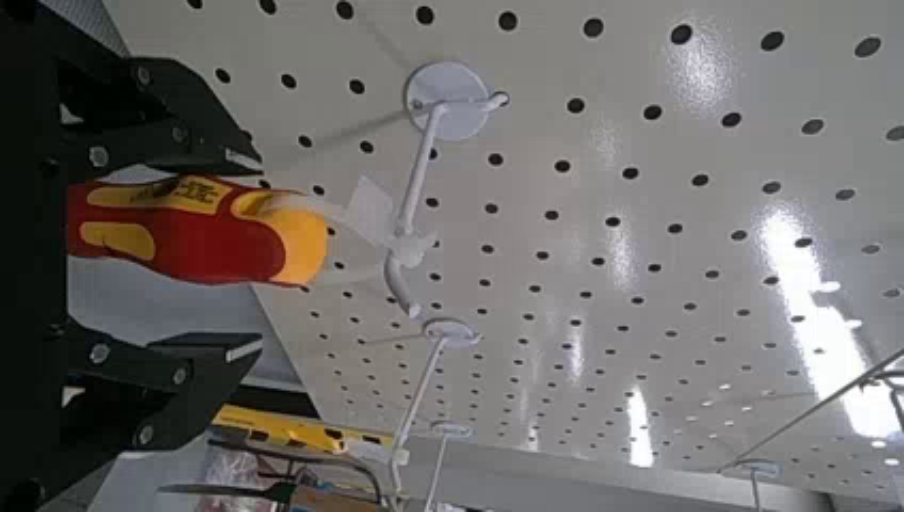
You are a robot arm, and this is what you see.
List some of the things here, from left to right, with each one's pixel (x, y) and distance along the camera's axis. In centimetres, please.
- yellow level tool: [280, 429]; 26.9 cm
- white metal hook: [446, 429]; 44.4 cm
- white metal hook: [450, 101]; 18.1 cm
- white metal hook: [755, 468]; 41.8 cm

